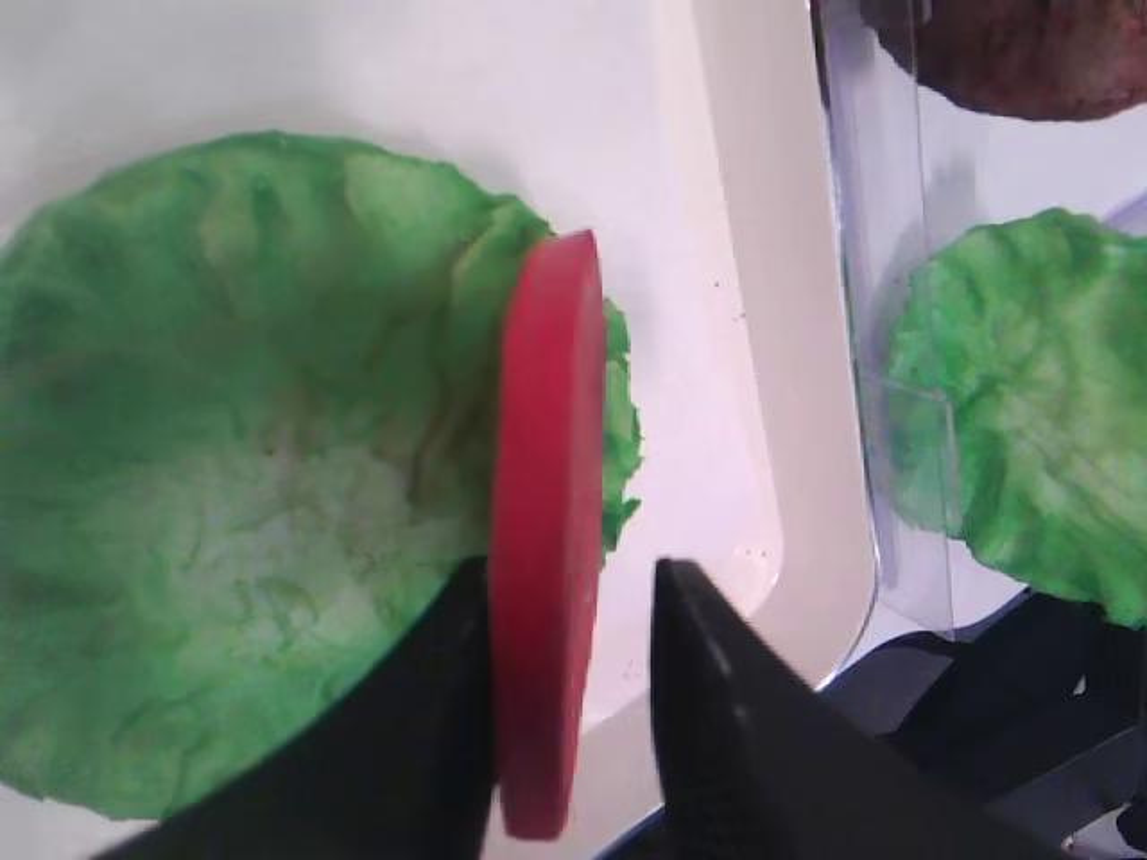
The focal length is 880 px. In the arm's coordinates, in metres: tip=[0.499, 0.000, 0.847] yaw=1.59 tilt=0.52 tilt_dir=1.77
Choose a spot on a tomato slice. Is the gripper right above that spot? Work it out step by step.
Tomato slice: at (547, 540)
Where the gripper would land: (456, 485)
Error right in the picture ≈ -0.018 m, after correcting for the viewing angle (in raw pixels, the point is right of the landing spot)
Error up in the picture ≈ 0.021 m, after correcting for the viewing angle (in raw pixels, the point is below the landing spot)
Picture right, in the arm's axes = (cos(yaw), sin(yaw)) = (cos(1.59), sin(1.59)) = (-0.019, 1.000)
Picture up, in the arm's axes = (-sin(yaw), cos(yaw)) = (-1.000, -0.019)
Move = error right × picture right + error up × picture up = -0.018 × (-0.019, 1.000) + 0.021 × (-1.000, -0.019) = (-0.021, -0.018) m
Target = tip + move = (0.499, 0.000) + (-0.021, -0.018) = (0.478, -0.018) m
Distance to move = √((-0.021)² + (-0.018)²) = 0.028 m
Lined up (within 0.02 m)? 0.028 ≥ 0.02, so no
